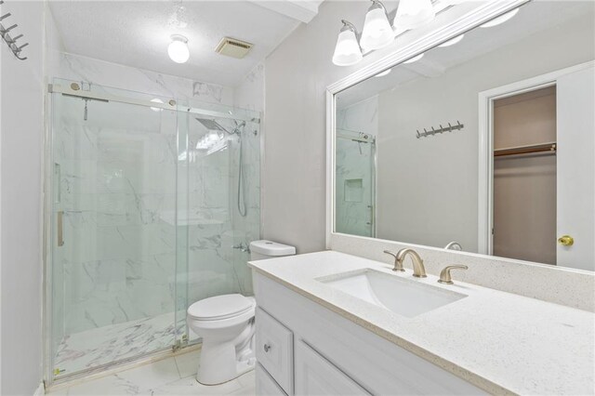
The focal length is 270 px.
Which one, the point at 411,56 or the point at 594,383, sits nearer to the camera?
the point at 594,383

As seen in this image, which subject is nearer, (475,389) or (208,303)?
(475,389)

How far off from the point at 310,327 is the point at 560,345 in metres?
0.59

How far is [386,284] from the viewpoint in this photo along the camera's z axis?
108 cm

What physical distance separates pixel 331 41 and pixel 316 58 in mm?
145

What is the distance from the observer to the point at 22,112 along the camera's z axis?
1.25 meters

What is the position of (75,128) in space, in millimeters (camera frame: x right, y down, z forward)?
(-1618, -505, 2006)

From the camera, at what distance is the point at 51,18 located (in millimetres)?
1751

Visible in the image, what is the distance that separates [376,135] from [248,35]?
1.32 meters

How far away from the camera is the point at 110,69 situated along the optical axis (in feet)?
7.91

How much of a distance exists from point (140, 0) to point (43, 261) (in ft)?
5.50

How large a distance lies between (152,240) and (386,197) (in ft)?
6.34

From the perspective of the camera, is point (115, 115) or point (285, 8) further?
point (115, 115)

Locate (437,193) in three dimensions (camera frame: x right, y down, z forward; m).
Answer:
(0.57, -0.02, 1.12)

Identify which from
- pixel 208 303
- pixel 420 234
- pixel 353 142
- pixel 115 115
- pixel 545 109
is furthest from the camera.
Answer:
pixel 115 115

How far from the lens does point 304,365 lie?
2.91 feet

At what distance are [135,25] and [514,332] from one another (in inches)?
99.2

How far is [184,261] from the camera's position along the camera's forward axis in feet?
7.03

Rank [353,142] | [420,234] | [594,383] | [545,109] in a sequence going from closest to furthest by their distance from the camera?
[594,383] → [545,109] → [420,234] → [353,142]

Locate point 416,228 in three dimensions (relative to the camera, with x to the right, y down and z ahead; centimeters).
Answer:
(51, 13, 118)

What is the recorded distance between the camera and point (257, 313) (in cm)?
119

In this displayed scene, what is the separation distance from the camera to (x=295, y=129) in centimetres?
196

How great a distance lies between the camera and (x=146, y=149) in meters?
2.30
